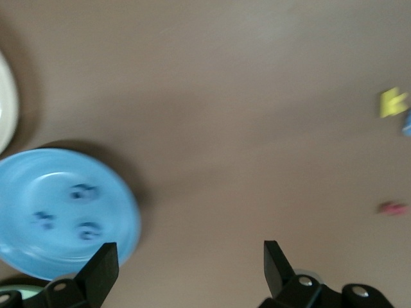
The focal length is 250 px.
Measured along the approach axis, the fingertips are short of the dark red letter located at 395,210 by 21 cm.
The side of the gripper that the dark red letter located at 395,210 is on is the right.
